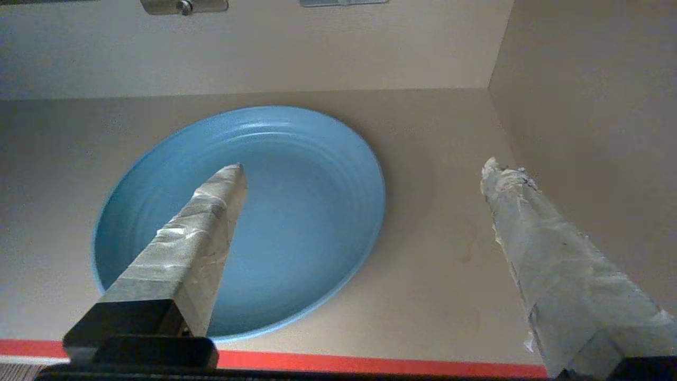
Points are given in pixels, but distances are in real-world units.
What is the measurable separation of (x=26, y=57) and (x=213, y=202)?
420 mm

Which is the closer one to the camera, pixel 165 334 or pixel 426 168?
pixel 165 334

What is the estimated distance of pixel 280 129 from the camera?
0.31m

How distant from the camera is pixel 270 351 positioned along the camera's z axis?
0.20 metres

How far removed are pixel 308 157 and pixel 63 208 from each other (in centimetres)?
21.3

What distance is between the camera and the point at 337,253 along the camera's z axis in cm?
23.2

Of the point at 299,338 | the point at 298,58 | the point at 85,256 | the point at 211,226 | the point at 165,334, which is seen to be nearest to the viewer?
the point at 165,334

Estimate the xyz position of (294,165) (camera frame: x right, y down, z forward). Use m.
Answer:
(-0.039, -0.023, 0.291)

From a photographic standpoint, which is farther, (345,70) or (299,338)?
(345,70)

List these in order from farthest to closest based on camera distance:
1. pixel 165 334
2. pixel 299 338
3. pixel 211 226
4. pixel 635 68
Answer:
pixel 299 338 → pixel 635 68 → pixel 211 226 → pixel 165 334

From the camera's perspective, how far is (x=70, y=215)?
280 mm

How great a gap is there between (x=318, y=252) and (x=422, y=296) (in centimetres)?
7.5

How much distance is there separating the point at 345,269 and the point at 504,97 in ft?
0.69

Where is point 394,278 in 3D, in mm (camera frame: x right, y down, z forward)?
(35, 56, 220)

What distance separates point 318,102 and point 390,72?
79 mm

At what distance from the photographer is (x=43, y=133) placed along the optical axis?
13.97 inches

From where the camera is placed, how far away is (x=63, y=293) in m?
0.23

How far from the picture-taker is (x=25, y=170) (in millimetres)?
321

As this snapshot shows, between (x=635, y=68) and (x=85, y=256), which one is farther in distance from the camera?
(x=85, y=256)

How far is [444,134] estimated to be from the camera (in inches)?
11.99

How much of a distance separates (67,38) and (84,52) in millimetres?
17

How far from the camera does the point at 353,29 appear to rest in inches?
12.25

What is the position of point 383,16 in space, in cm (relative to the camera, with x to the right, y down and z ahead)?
(3.8, -15.8, 30.2)
